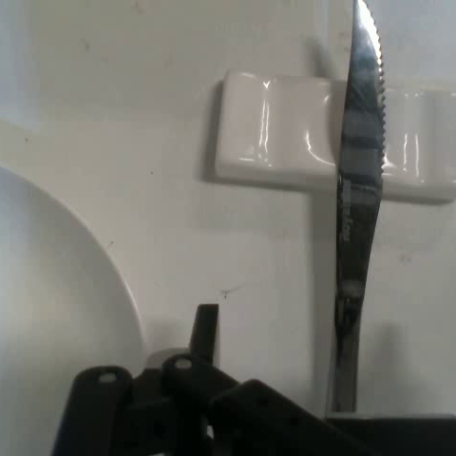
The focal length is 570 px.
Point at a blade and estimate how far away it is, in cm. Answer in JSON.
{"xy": [363, 137], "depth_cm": 21.8}
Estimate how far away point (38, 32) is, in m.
0.242
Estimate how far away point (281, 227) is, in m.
0.238
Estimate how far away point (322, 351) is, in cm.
23.2
